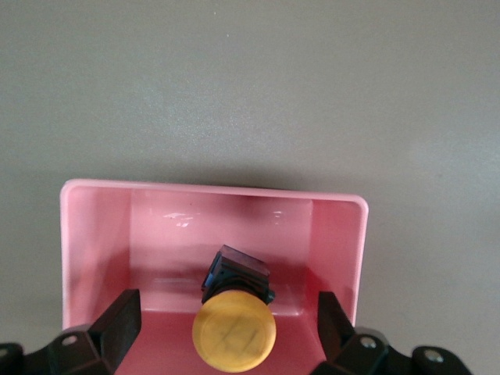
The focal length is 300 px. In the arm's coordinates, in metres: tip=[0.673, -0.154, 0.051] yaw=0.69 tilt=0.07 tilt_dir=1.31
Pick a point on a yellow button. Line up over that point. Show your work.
Yellow button: at (235, 324)
Going straight down, the gripper lands at: (232, 298)
Offset right in the picture ≈ 0.002 m
Offset up in the picture ≈ -0.001 m
Picture right, in the arm's axes = (cos(yaw), sin(yaw)) = (cos(0.69), sin(0.69)) = (0.771, 0.637)
Picture up, in the arm's axes = (-sin(yaw), cos(yaw)) = (-0.637, 0.771)
Move = offset right * picture right + offset up * picture up = 0.002 * (0.771, 0.637) + (-0.001) * (-0.637, 0.771) = (0.002, 0.001) m
Goal = tip + move = (0.673, -0.154) + (0.002, 0.001) = (0.675, -0.153) m
Distance to move = sqrt(0.002^2 + 0.001^2) = 0.002 m
Already lined up (within 0.02 m)? 0.002 < 0.02, so yes
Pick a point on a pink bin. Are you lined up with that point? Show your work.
Pink bin: at (150, 237)
Going straight down, the gripper lands at: (232, 298)
Offset right in the picture ≈ -0.057 m
Offset up in the picture ≈ 0.021 m
Picture right, in the arm's axes = (cos(yaw), sin(yaw)) = (cos(0.69), sin(0.69)) = (0.771, 0.637)
Picture up, in the arm's axes = (-sin(yaw), cos(yaw)) = (-0.637, 0.771)
Move = offset right * picture right + offset up * picture up = -0.057 * (0.771, 0.637) + 0.021 * (-0.637, 0.771) = (-0.057, -0.020) m
Goal = tip + move = (0.673, -0.154) + (-0.057, -0.020) = (0.616, -0.174) m
Distance to move = sqrt((-0.057)^2 + (-0.020)^2) = 0.060 m
Lined up (within 0.02 m)? 0.060 >= 0.02, so no
